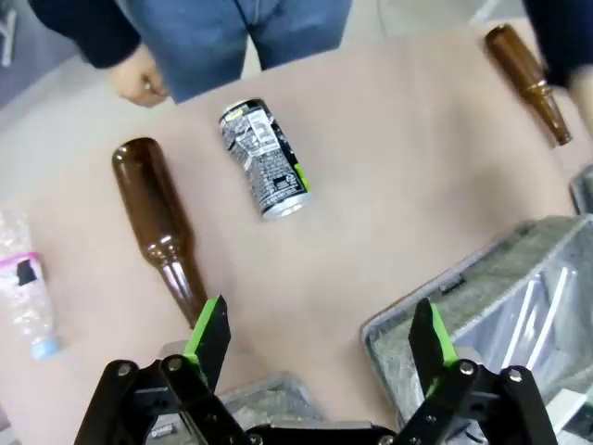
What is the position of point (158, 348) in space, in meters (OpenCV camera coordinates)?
(-0.143, 0.126, 0.316)

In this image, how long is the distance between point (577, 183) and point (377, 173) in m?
0.334

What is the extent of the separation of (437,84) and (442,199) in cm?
15.4

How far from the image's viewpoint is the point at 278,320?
0.331m

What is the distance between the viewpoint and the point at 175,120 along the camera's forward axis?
1.149ft

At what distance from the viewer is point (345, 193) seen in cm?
35.3

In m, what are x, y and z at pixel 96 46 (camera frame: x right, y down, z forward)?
(-0.232, -0.210, 0.302)

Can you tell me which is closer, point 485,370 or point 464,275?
point 485,370

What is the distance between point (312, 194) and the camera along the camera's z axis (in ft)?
1.149

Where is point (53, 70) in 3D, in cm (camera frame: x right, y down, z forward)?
(-112.4, -72.3, 114.1)

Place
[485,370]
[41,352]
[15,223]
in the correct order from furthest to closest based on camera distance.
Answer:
[15,223], [41,352], [485,370]

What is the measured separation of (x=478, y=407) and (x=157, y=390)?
0.356 ft

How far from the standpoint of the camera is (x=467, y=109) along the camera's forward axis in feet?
1.249

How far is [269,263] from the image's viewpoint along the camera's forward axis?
1.107 ft

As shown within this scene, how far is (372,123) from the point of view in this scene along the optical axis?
36.6 centimetres

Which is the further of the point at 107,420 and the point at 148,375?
the point at 148,375

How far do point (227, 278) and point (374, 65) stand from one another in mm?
307

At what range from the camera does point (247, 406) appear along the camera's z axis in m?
0.281

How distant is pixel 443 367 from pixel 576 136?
1.783ft

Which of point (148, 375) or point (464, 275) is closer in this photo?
point (148, 375)

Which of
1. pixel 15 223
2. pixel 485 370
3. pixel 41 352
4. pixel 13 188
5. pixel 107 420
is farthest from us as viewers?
pixel 13 188

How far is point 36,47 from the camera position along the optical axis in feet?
3.467

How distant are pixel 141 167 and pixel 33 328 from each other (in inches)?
8.82
